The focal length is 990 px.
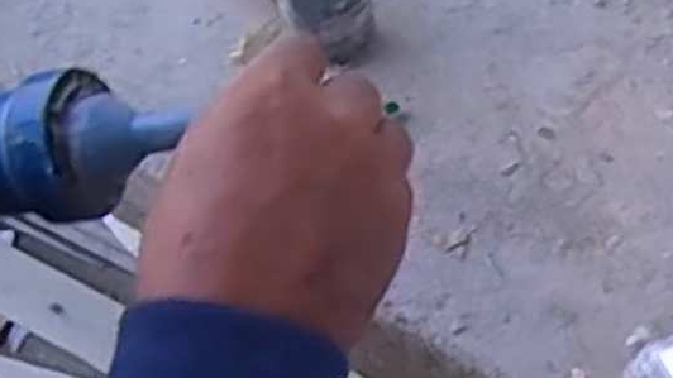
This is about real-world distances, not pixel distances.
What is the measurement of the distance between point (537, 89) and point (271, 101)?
41.6cm

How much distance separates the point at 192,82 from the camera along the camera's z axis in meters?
0.710

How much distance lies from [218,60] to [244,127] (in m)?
0.430

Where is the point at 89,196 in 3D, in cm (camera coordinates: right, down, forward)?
(-9.9, 0.3, 41.2)

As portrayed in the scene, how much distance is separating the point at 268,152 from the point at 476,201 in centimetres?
36.0

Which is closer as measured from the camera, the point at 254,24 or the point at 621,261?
the point at 621,261

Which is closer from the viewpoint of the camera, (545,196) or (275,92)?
(275,92)

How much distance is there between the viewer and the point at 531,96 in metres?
0.678

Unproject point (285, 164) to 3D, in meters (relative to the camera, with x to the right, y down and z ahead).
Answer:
(-0.015, -0.007, 0.293)

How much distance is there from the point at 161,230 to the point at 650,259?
1.304 feet

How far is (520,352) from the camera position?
0.584 meters

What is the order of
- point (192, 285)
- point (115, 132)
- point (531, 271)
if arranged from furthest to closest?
point (531, 271), point (115, 132), point (192, 285)

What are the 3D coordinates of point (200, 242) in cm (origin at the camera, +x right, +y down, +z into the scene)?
(-3.9, 1.5, 29.0)

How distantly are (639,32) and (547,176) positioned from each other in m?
0.142

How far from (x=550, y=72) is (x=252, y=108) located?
1.411 feet

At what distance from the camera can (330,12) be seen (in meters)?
0.648

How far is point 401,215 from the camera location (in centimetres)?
32.3

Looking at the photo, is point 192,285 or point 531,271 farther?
point 531,271

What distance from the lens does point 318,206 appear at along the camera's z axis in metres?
0.294

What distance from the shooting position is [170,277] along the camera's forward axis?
0.288 m

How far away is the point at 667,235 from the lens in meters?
0.616

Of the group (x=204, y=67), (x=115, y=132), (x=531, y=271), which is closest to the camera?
(x=115, y=132)

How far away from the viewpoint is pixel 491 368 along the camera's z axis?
0.584 m
